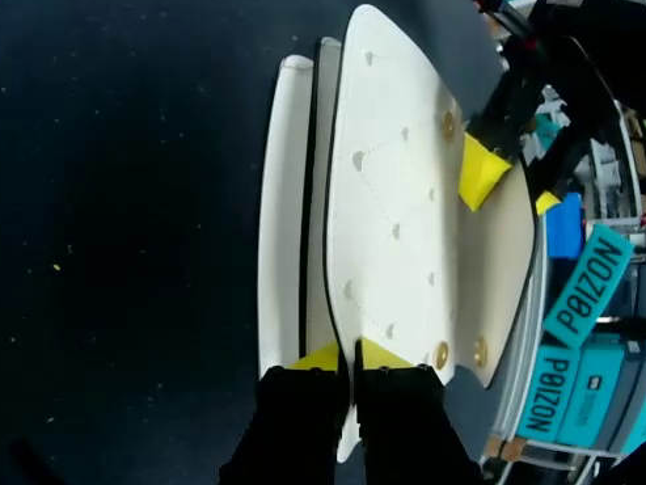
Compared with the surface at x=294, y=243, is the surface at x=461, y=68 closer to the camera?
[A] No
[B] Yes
[A] No
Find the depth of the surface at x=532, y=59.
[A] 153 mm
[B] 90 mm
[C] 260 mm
[B] 90 mm
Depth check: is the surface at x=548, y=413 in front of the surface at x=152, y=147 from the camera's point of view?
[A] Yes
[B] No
[B] No
